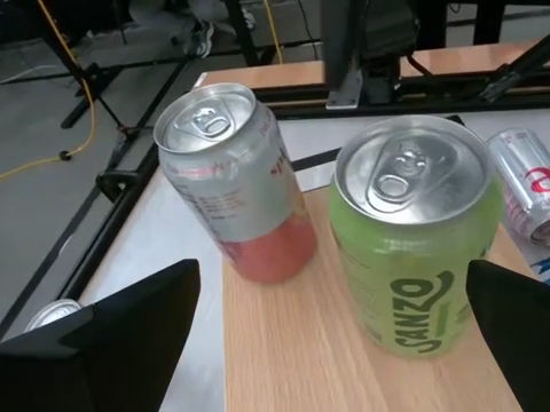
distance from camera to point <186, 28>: 2.70 meters
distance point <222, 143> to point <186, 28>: 2.88 meters
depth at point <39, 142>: 2.65 meters
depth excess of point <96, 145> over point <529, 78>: 1.91 meters
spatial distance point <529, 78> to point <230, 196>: 0.52 meters
